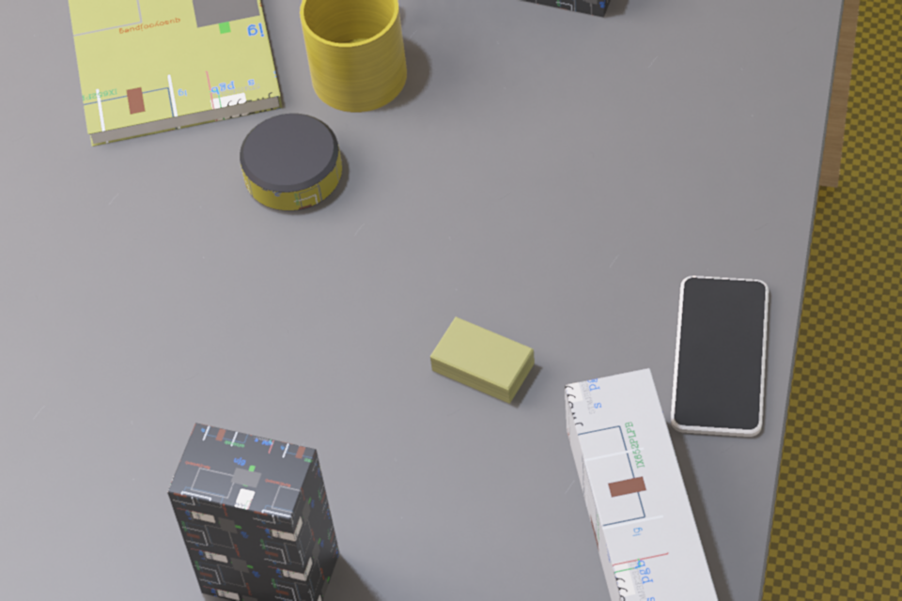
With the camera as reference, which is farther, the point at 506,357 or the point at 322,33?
the point at 322,33

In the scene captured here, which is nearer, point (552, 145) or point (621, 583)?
point (621, 583)

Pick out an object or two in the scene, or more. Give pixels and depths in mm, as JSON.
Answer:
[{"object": "box", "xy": [254, 516], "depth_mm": 1621}, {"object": "phone", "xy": [720, 357], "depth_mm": 1837}]

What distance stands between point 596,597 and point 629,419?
0.449ft

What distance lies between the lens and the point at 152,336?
1.90 metres

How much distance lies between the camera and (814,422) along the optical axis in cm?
260.8

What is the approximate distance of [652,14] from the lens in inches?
80.98

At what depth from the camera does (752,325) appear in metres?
1.85

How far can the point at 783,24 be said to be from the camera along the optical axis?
2.04 metres

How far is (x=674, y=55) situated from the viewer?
2028 mm

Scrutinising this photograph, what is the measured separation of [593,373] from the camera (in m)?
1.85

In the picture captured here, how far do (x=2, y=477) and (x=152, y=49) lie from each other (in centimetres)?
43.6

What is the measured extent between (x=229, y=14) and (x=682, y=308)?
1.671 feet

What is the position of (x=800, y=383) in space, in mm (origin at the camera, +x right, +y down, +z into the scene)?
(401, 95, 2638)

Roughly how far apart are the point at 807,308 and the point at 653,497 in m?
1.04

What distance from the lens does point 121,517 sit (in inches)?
70.87

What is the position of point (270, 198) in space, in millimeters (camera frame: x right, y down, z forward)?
(-153, -86, 1945)

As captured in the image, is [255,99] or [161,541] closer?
[161,541]
